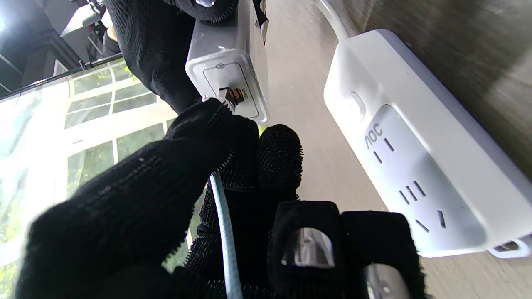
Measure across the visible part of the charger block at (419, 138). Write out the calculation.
Actual size: about 10.4 cm
Edges: (348, 38), (495, 246)
Size in the image = sqrt((495 - 348)^2 + (246 - 38)^2) = 255 px
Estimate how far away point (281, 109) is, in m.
0.384
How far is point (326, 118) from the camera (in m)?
0.224
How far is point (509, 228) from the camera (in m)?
0.074
